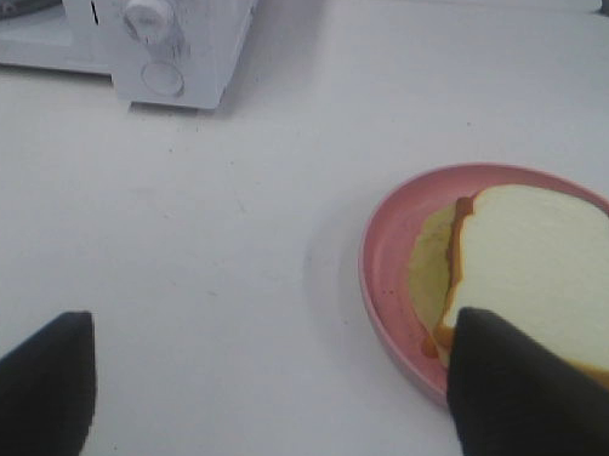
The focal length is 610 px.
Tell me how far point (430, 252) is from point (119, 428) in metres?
0.23

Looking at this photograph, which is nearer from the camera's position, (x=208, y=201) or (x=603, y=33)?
(x=208, y=201)

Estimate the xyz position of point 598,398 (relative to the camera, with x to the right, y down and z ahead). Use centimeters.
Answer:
(4.1, 2.3, 8.8)

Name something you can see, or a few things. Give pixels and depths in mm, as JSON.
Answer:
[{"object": "sandwich", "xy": [533, 274], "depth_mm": 376}, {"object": "round pink plate", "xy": [385, 257], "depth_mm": 430}]

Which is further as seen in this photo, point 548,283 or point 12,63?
point 12,63

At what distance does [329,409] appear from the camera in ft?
1.21

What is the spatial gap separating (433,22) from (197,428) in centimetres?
49.8

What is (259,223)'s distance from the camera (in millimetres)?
461

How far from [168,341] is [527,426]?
325mm

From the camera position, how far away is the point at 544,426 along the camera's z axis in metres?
0.09

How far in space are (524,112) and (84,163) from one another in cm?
39.3

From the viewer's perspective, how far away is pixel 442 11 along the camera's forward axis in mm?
675

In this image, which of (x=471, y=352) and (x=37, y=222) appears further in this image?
(x=37, y=222)

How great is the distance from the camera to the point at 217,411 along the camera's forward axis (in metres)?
0.36

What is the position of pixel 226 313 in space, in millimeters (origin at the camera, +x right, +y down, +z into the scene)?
(-53, 57, 408)

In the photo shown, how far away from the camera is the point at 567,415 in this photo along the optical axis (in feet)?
0.27

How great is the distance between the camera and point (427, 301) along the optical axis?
39.9 cm

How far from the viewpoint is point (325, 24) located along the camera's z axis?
0.65m
